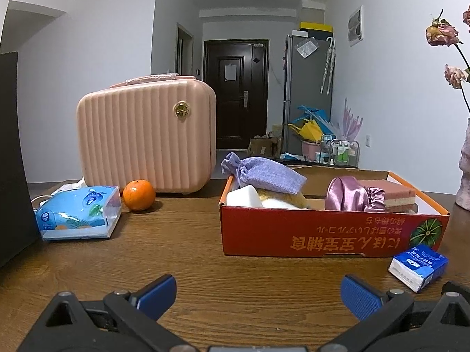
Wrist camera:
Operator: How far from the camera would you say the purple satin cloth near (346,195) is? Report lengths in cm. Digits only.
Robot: 32.5
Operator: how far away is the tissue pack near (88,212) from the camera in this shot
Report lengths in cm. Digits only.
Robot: 32.8
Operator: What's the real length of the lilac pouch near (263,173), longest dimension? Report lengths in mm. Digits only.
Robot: 132
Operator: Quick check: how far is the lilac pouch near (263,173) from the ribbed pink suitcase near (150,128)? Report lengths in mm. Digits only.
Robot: 255
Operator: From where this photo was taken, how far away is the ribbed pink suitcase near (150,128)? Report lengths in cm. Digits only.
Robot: 45.0
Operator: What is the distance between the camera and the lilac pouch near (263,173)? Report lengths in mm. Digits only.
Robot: 370
